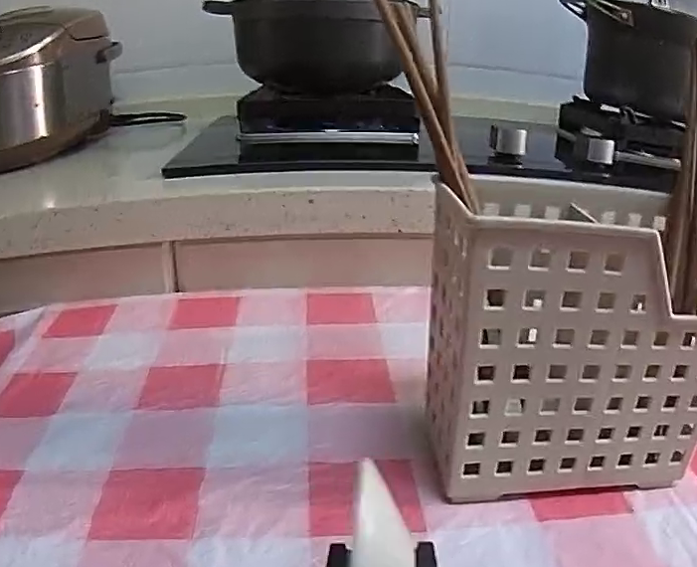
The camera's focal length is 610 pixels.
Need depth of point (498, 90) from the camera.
Approx. 107.9 centimetres
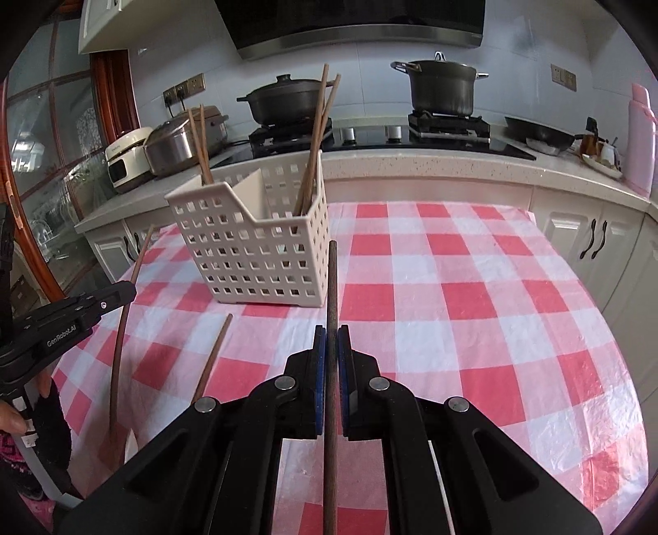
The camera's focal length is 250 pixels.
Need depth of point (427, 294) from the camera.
Approx. 26.7 centimetres
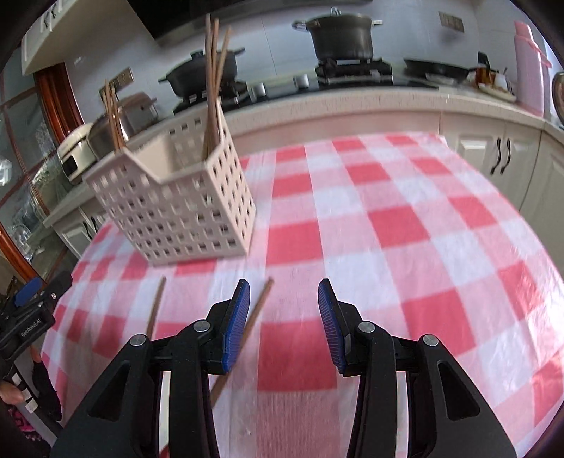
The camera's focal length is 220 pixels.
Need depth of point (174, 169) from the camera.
Approx. 21.3 centimetres
